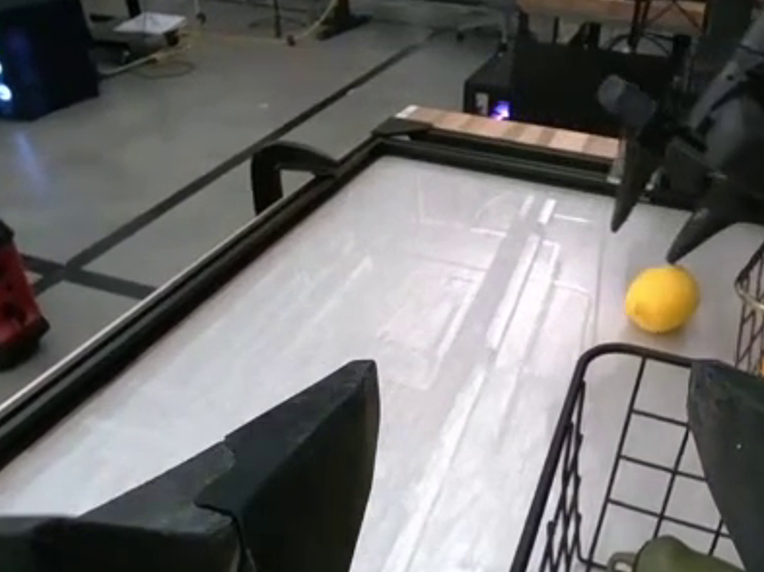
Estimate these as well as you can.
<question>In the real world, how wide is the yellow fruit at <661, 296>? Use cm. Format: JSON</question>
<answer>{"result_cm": 5.7}</answer>
